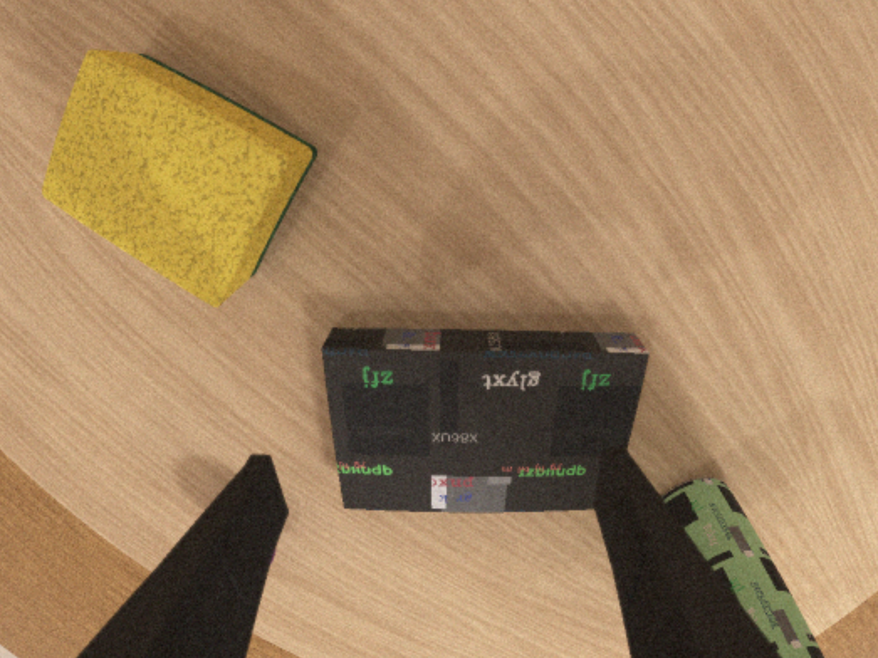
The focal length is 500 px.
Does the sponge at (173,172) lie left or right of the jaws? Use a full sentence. The sponge at (173,172) is positioned to the gripper's left.
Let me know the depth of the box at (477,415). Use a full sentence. The z-distance from the camera to the box at (477,415) is 19.1 centimetres.
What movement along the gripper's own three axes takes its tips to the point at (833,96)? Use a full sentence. In the end effector's own frame, reaching the point at (833,96) takes a move of 16.5 centimetres to the right, 11.5 centimetres up and 8.9 centimetres forward.
